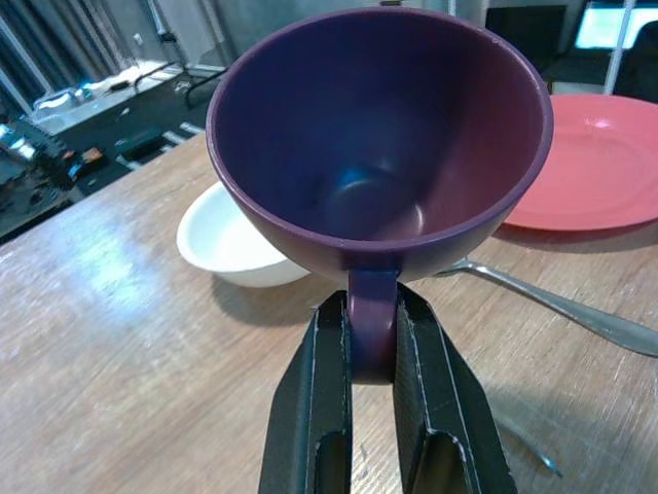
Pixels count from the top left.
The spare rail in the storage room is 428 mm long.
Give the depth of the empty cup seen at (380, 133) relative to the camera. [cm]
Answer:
The distance from the camera to the empty cup seen at (380, 133) is 16.0 centimetres.
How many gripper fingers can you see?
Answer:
There are two gripper fingers in view.
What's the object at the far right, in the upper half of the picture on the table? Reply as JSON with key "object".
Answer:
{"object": "plate"}
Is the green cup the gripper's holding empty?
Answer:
The cup in the gripper is purple, not green, and it does look empty.
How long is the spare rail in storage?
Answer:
The spare rail is 428 mm long.
